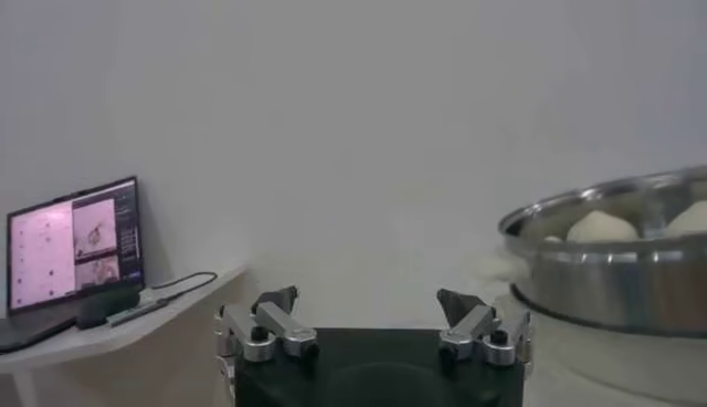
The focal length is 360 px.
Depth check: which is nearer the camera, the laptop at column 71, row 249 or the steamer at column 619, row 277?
The steamer
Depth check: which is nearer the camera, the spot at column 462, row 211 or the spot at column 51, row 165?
The spot at column 462, row 211
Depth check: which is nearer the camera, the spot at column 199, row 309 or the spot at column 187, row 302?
The spot at column 187, row 302
